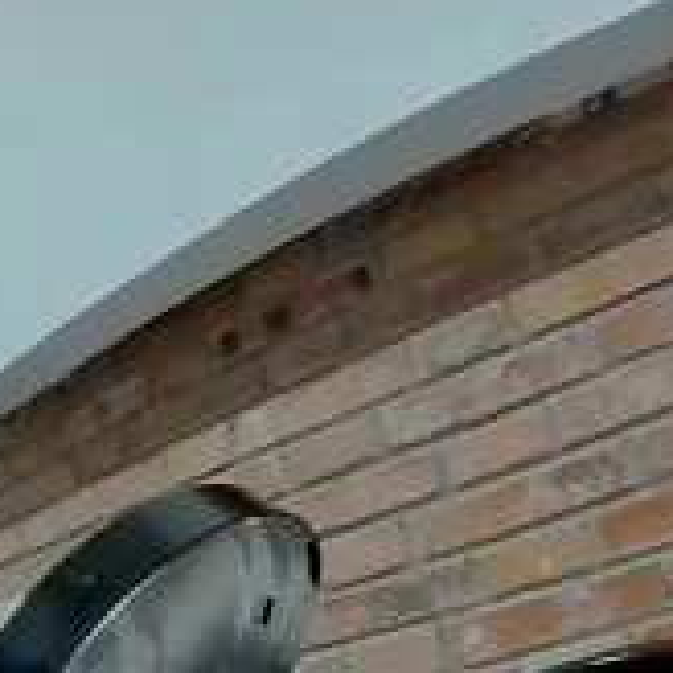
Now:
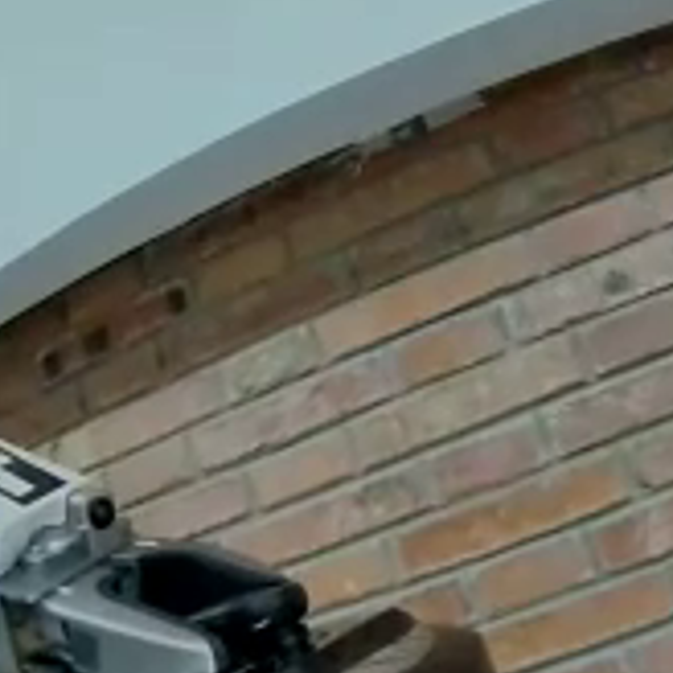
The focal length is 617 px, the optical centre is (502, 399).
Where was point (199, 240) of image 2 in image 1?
[382, 217]
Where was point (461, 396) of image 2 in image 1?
[665, 371]
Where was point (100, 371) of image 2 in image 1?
[281, 349]
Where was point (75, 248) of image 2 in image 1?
[262, 223]
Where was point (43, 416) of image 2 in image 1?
[219, 395]
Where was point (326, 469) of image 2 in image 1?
[522, 447]
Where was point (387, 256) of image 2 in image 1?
[584, 229]
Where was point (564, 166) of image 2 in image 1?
out of view
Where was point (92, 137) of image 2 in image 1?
[279, 111]
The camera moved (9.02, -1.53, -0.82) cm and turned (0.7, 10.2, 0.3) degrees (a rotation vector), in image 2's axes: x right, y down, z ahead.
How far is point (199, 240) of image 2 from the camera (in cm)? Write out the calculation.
Same point in image 1: (382, 217)
Lens distortion: too large to triangulate
Depth ≈ 64.7 cm
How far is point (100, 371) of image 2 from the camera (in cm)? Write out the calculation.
Same point in image 1: (281, 349)
Lens distortion: too large to triangulate
Depth ≈ 64.6 cm
